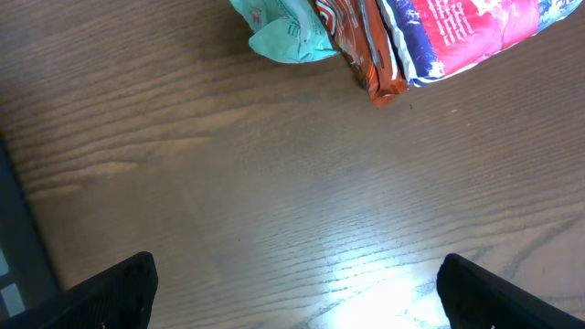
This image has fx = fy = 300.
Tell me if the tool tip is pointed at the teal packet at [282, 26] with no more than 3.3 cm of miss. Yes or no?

no

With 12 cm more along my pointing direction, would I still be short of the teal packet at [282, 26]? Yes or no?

yes

